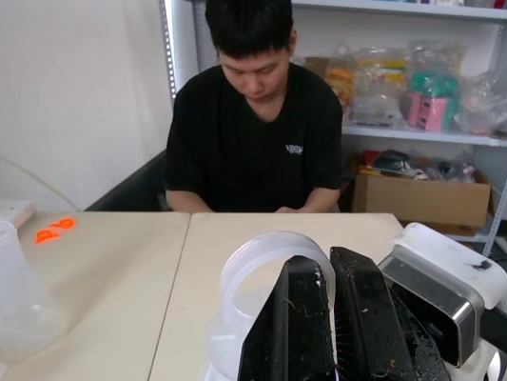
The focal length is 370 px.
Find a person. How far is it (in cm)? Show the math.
Pixel: (255, 123)
Opposite edges: (173, 106), (341, 106)
Apparent span = 341 - 173 = 168 px
Actual span ≈ 42.9 cm
Depth = focal length * actual span / apparent span = 370 * 42.9 / 168 = 94.5 cm
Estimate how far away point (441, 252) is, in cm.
14.0
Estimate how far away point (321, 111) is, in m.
0.96
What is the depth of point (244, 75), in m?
0.79
